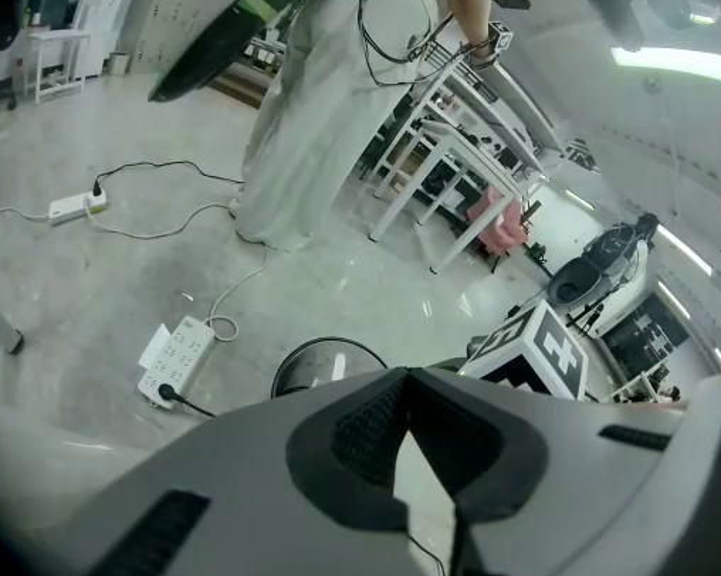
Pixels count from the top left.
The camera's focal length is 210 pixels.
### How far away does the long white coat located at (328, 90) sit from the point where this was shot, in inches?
15.8 in.

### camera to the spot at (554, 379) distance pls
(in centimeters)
8.9 cm.

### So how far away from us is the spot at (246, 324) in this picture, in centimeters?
61.3 cm.

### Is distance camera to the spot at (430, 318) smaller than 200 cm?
Yes.

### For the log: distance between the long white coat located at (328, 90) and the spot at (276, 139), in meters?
0.194 m.

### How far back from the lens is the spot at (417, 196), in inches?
106.0 in.

